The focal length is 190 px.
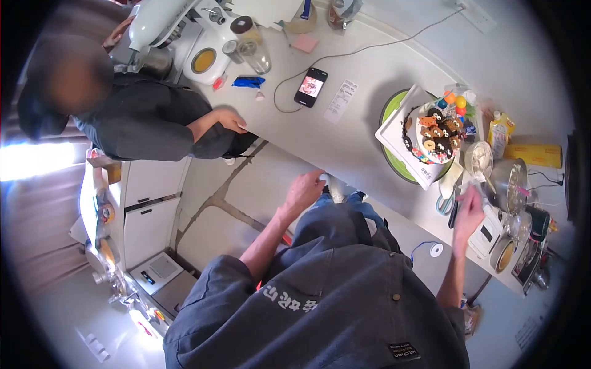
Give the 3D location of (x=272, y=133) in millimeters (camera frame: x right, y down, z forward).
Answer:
(-64, -164, 660)

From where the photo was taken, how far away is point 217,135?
0.706 m

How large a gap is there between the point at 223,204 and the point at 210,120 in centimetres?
112.1

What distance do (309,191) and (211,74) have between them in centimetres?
60.7

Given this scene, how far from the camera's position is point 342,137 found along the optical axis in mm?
615

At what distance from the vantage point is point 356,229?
1.446 feet

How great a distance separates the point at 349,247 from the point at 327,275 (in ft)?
0.314

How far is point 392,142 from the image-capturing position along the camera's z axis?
462mm

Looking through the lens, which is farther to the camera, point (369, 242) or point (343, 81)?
point (343, 81)

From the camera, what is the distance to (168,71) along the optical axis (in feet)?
2.040

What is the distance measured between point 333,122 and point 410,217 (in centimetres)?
46.3

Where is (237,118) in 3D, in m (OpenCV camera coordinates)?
(-0.194, -0.221, 0.646)

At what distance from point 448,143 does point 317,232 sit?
15.81 inches

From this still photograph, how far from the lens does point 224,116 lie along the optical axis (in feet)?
2.076

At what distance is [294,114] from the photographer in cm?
63.4

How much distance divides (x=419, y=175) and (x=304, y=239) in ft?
1.230

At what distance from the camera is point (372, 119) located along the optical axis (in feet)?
1.928

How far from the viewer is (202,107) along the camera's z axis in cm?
63.5

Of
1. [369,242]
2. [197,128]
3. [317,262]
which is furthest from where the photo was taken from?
[197,128]

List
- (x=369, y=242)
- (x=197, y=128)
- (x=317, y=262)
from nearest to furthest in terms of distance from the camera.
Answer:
(x=317, y=262), (x=369, y=242), (x=197, y=128)

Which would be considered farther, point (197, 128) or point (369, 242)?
point (197, 128)

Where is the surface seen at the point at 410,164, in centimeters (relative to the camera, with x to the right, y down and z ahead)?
(33.8, -4.2, 45.9)
